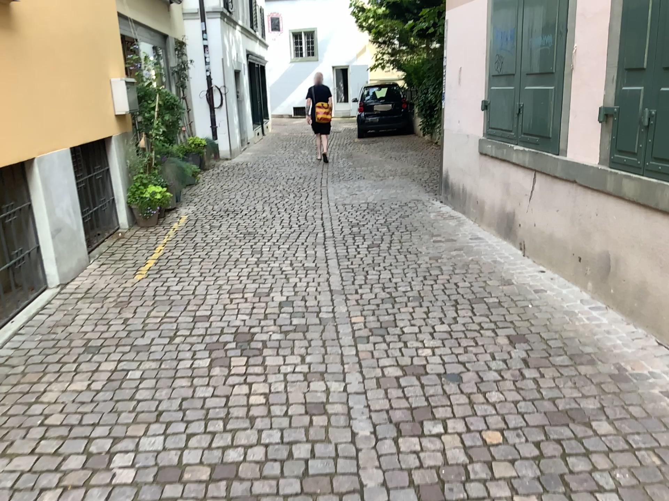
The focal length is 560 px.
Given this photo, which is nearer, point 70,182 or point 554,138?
point 554,138

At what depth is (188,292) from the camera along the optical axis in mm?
4117

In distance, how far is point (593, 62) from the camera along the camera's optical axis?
138 inches

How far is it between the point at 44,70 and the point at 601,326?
4174 millimetres

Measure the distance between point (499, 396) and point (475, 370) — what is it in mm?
264

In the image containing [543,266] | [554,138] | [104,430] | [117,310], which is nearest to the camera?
[104,430]

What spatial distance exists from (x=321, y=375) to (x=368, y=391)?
290mm

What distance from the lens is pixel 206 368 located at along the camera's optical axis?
3010 millimetres

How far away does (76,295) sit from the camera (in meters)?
4.12

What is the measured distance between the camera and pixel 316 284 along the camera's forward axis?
4.22 m

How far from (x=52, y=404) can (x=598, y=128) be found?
3.47 m

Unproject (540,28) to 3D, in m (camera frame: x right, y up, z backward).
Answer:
(1.56, 1.64, -4.09)

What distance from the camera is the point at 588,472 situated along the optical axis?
2.12m

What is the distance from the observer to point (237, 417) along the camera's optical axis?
8.38 feet

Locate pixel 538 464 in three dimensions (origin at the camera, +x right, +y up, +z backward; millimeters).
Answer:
(819, -837, -2174)

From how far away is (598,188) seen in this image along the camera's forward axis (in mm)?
3518

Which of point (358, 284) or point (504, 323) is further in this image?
point (358, 284)

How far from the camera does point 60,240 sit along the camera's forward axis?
14.3 ft

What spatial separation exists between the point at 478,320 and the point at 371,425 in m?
1.28

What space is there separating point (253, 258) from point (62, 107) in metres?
1.93

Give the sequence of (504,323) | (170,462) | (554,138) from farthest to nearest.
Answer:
(554,138) > (504,323) > (170,462)

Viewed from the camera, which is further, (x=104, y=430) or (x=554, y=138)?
(x=554, y=138)

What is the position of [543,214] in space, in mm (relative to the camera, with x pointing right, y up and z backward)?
(1649, 283, -4270)
